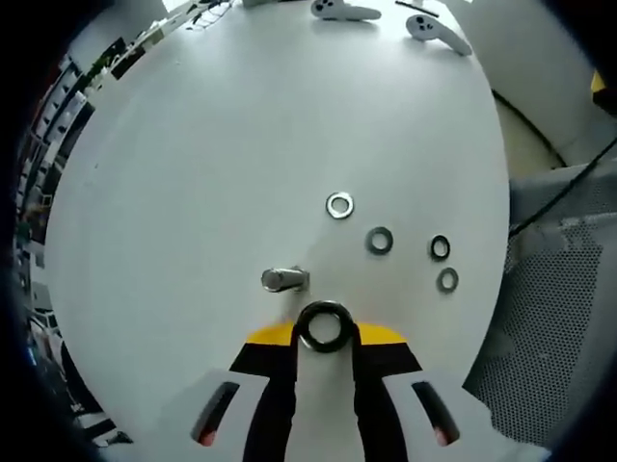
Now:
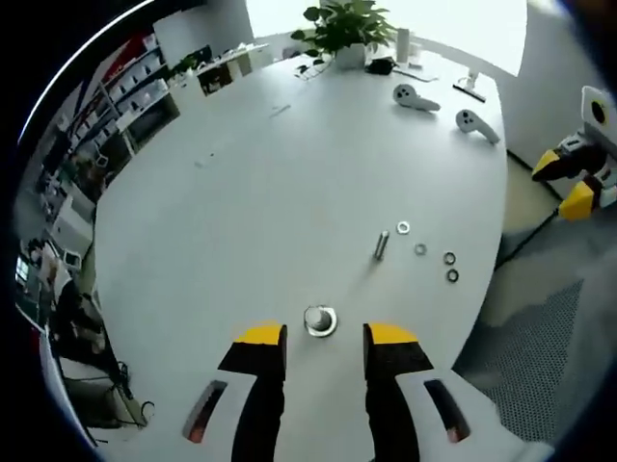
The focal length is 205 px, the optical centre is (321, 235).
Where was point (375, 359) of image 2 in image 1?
on the gripper
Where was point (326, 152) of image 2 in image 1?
[205, 104]
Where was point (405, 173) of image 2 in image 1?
[335, 100]
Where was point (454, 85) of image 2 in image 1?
[397, 1]
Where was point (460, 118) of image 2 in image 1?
[413, 24]
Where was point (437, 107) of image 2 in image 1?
[376, 14]
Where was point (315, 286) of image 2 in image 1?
[216, 345]
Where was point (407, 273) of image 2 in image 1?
[363, 299]
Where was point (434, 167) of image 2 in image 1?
[385, 84]
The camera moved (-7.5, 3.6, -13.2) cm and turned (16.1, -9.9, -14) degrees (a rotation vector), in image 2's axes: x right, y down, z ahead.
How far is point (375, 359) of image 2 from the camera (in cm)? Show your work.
Same point in image 1: it moves with the camera, so can't triangulate
Estimated depth ≈ 7.5 cm
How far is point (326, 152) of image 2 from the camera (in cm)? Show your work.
Same point in image 1: (205, 104)
Lens distortion: too large to triangulate
Estimated depth ≈ 36.3 cm
